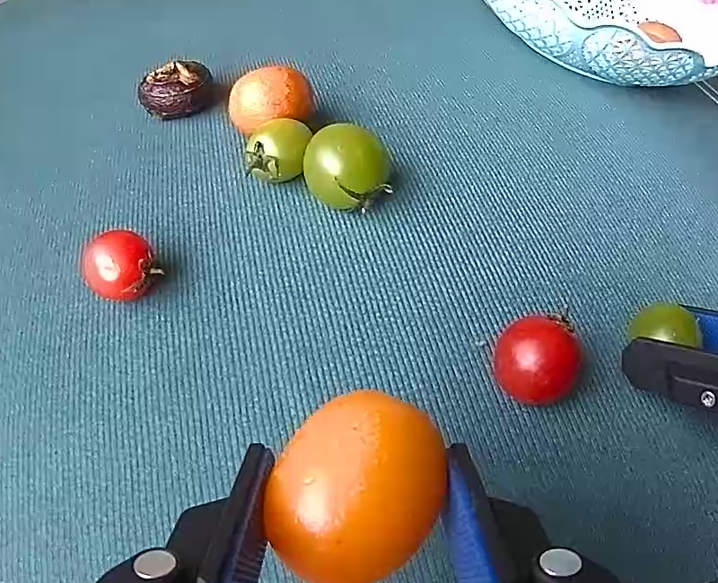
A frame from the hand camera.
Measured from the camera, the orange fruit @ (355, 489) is 9 cm away.
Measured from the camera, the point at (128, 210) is 22 cm away.
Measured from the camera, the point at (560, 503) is 15 cm away.
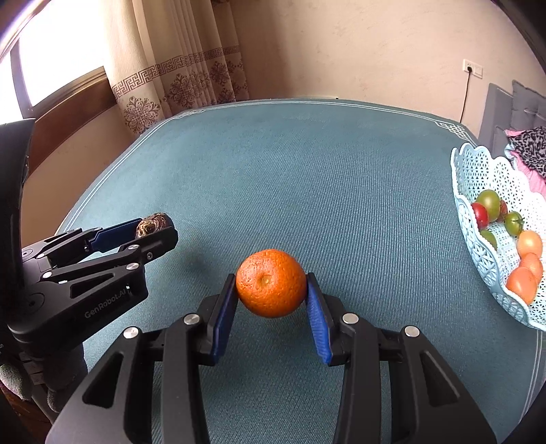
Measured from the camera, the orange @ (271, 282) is 10 cm away.
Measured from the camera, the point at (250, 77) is 113 cm away.
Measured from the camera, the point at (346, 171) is 22 cm away.
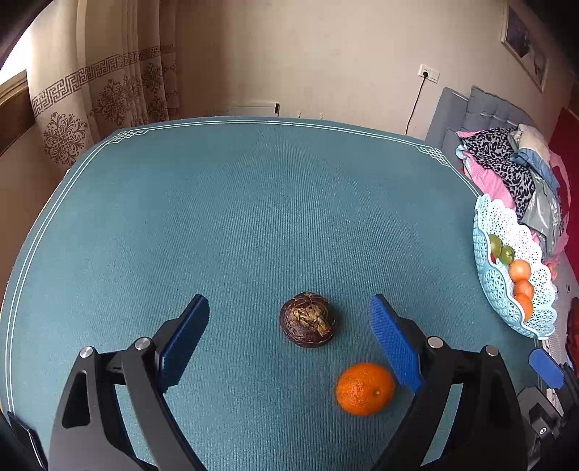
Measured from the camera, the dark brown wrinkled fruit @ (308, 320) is 14 cm away.
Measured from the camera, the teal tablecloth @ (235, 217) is 21 cm away.
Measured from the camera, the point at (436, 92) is 104 cm away.
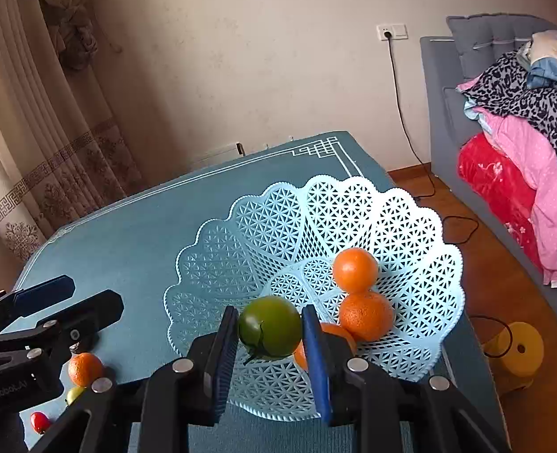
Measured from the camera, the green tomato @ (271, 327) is 10 cm away.
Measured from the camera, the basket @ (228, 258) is 25 cm away.
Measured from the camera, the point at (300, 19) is 104 cm away.
